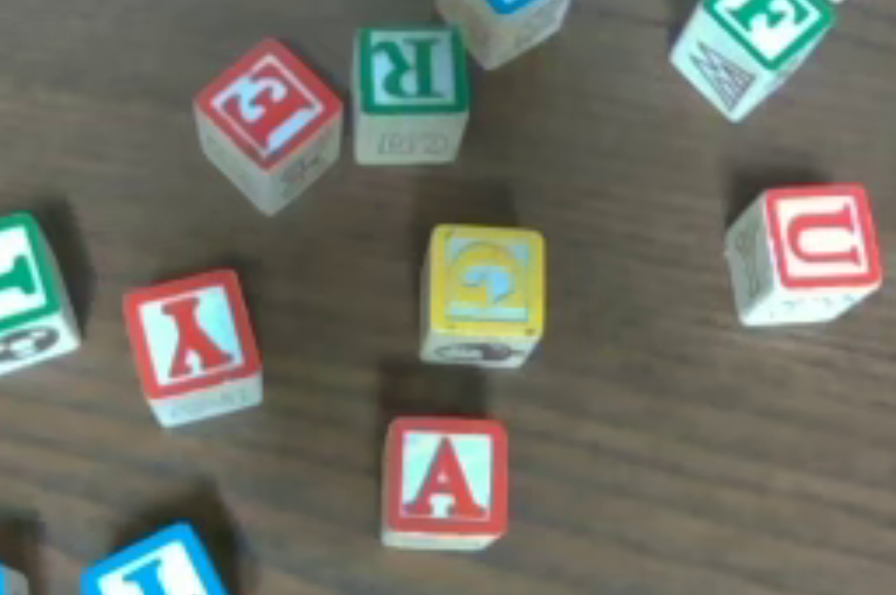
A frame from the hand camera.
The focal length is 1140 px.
How wide should I open the fingers to get around the yellow block at x=488, y=260 (cm)? A rough figure will do. Reply in plain English.
=> 3 cm
